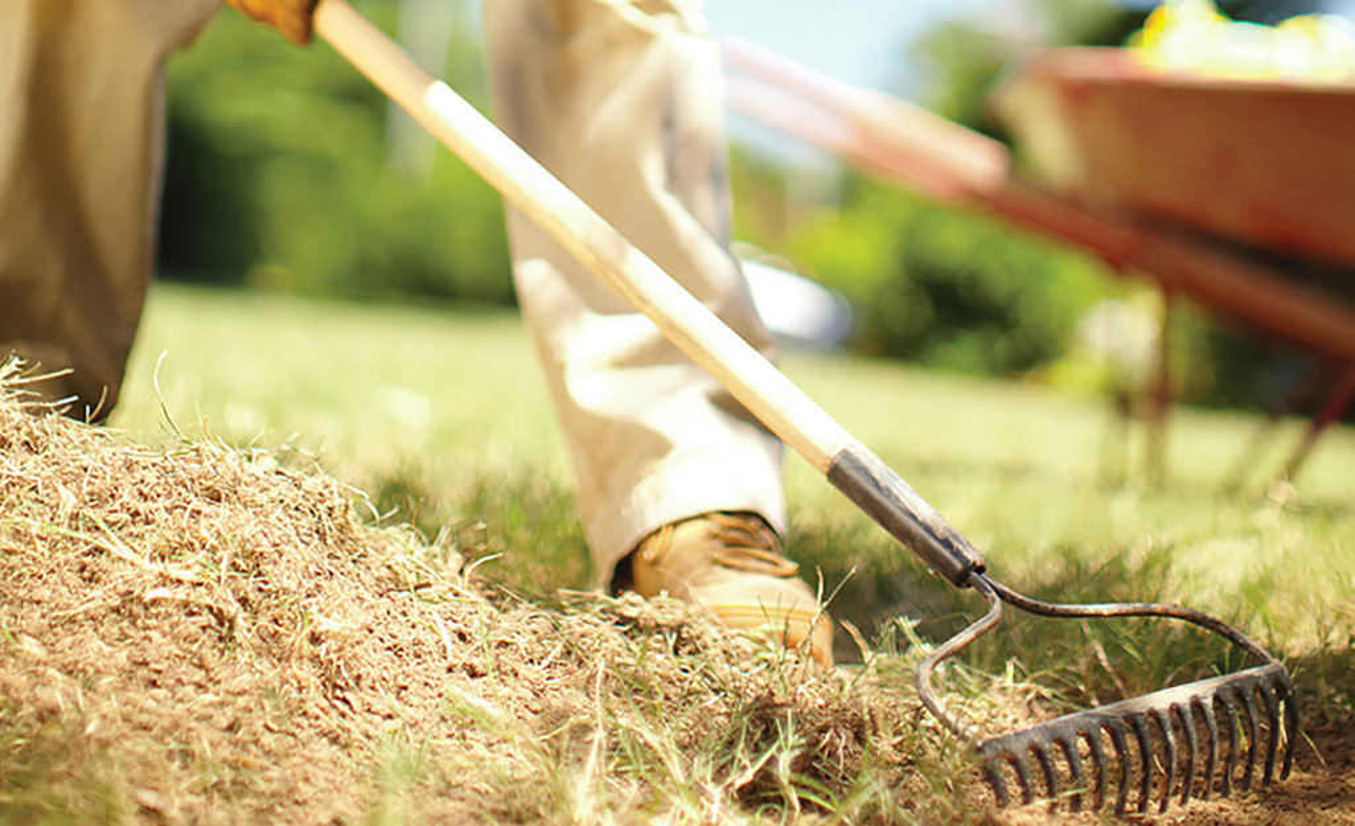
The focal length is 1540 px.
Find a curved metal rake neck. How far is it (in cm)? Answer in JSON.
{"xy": [1052, 611], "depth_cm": 131.3}
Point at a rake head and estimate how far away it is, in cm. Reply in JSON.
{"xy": [1137, 727], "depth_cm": 125.7}
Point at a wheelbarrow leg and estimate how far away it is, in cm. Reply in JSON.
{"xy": [1160, 395], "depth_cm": 287.9}
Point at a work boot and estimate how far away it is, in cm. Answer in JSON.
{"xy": [735, 579], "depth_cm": 144.7}
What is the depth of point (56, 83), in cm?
164.3
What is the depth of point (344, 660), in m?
1.25
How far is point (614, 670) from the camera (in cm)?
131.8
